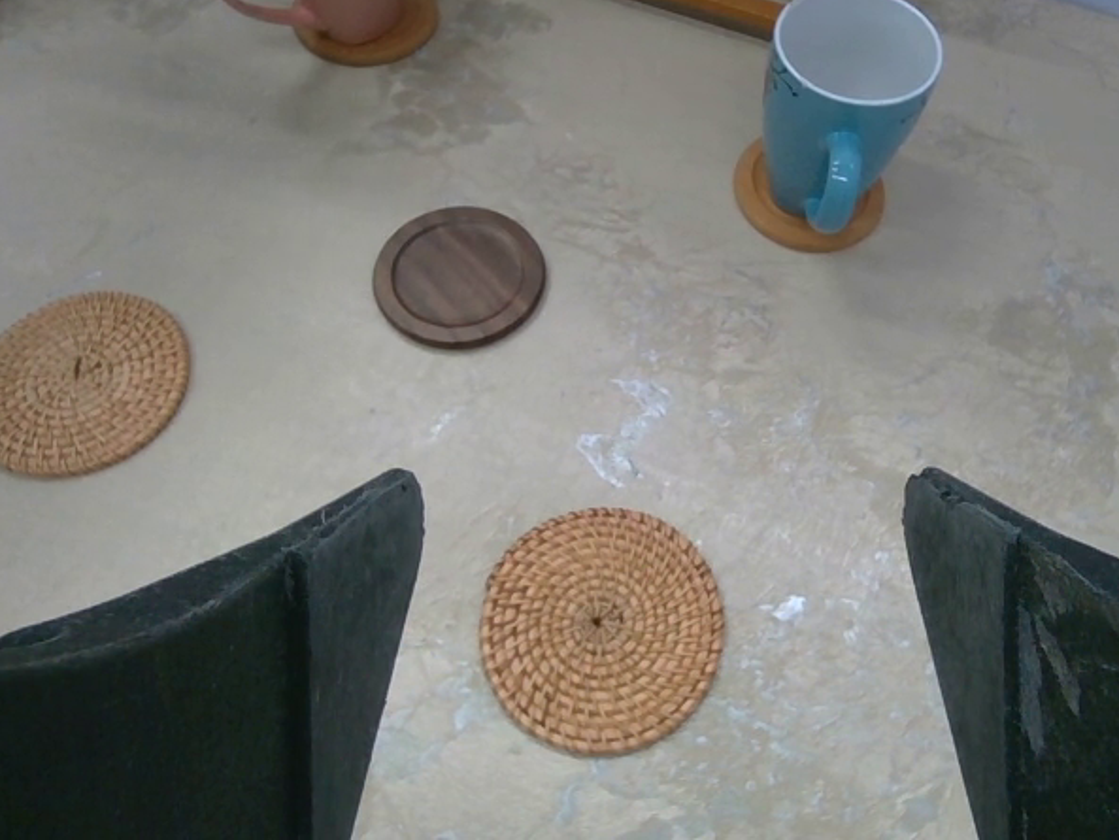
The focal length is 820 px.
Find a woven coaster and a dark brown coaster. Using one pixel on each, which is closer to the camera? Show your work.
Woven coaster: pixel (604, 604), depth ≈ 36.3 cm
Dark brown coaster: pixel (459, 272), depth ≈ 43.5 cm
Compare the depths: 36.3 < 43.5
Closer to the camera: woven coaster
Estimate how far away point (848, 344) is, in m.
0.44
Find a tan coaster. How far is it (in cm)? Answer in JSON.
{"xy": [82, 376], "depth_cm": 39.4}
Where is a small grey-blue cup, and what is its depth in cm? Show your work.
Pixel: (859, 55)
Edges: (769, 66), (905, 139)
Size in pixels = √((905 − 769)² + (139 − 66)²) = 154 px
True size ≈ 7.4 cm
Distance from the camera = focal length × true size / size in pixels = 820 × 7.4 / 154 = 39.4 cm
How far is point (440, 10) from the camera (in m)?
0.53
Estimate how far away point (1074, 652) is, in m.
0.09
